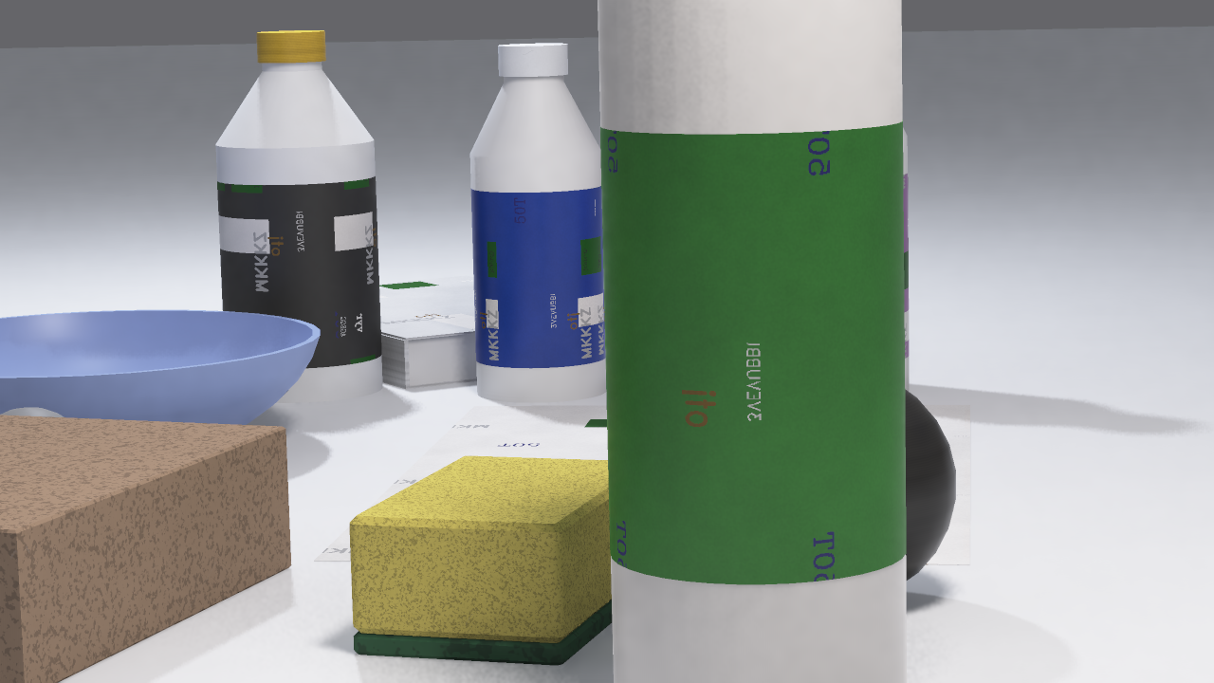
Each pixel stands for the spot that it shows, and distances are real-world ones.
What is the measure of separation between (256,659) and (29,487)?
83mm

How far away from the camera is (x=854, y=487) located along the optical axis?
2.250 ft

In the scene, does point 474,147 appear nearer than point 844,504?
No

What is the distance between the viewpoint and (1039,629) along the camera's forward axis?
2.602 ft

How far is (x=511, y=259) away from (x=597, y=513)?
1.346ft

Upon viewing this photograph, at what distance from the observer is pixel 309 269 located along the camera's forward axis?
120.6cm

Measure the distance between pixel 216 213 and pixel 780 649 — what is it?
4.721ft

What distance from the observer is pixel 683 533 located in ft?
2.250

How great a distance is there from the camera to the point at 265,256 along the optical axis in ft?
3.956

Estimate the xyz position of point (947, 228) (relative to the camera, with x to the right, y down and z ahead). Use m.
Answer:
(0.226, -0.075, 1.858)

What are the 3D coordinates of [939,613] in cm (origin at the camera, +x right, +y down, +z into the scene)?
(9.7, 7.9, 81.4)

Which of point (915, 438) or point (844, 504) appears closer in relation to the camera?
point (844, 504)

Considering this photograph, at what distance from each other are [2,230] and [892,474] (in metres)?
1.387

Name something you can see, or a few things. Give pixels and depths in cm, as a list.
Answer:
- bottle (303,216): 120.2 cm

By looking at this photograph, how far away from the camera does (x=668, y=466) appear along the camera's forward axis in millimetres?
686

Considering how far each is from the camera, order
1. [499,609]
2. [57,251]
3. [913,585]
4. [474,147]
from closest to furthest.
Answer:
[499,609] → [913,585] → [474,147] → [57,251]

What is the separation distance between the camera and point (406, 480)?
103.2cm

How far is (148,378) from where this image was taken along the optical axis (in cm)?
102.6
